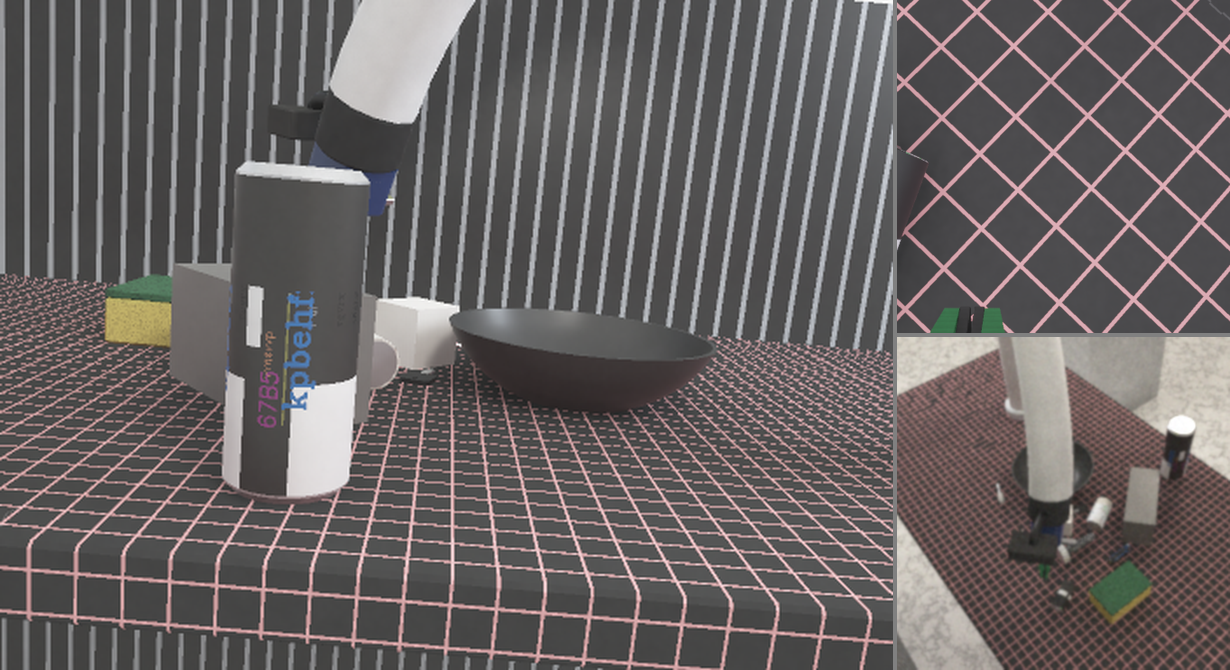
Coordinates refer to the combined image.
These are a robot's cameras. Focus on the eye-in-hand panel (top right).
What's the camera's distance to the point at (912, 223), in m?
0.147 m.
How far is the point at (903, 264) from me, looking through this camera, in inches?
5.7 in.
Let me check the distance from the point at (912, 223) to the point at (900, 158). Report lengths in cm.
2.9 cm.
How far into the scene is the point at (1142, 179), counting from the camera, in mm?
160 mm.
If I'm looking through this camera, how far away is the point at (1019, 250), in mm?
152 mm.
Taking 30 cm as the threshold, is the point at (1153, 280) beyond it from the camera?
No.
